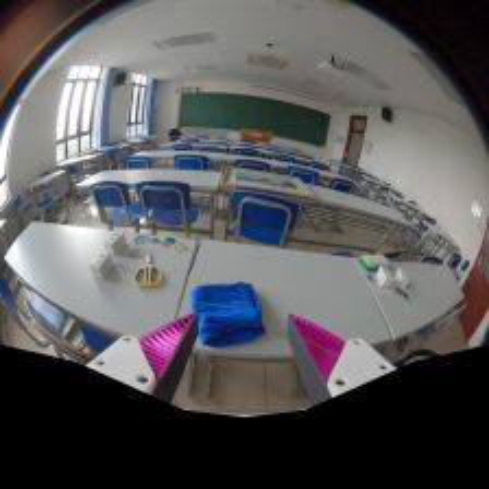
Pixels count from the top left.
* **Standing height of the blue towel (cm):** 5.1
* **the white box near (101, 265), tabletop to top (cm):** 4.4
